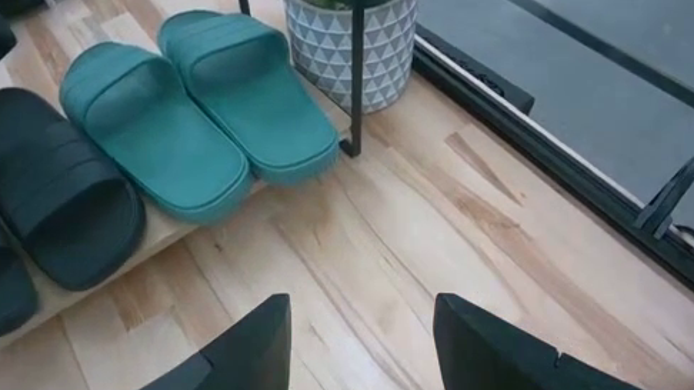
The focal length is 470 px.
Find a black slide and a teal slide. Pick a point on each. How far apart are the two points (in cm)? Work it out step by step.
Black slide: at (66, 202), depth ≈ 35.2 cm
Teal slide: at (227, 50), depth ≈ 42.4 cm
Offset in the image plane ≈ 18.0 cm
Depth offset = 42.4 − 35.2 = 7.2 cm
Distance = √(offset in the image plane² + depth offset²) = √(18.0² + 7.2²) = 19.4 cm
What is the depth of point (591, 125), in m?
1.606
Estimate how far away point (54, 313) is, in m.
0.367
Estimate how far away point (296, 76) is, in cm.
44.2
